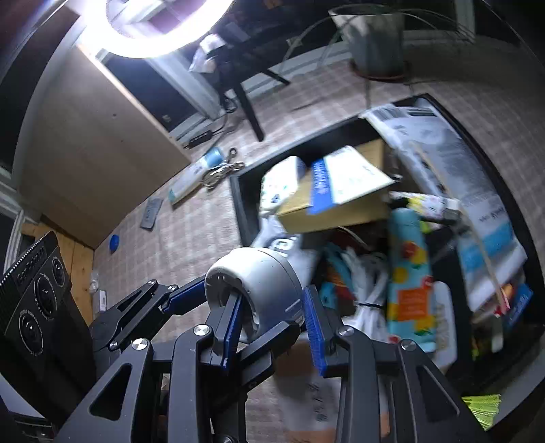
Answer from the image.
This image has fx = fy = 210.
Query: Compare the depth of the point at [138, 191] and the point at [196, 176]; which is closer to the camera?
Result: For the point at [138, 191] versus the point at [196, 176], closer to the camera is the point at [196, 176].
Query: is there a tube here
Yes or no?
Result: Yes.
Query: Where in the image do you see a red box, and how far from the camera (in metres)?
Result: I don't see the red box anywhere in the frame.
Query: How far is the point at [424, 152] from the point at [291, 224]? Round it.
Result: The distance separating the point at [424, 152] and the point at [291, 224] is roughly 0.16 m.
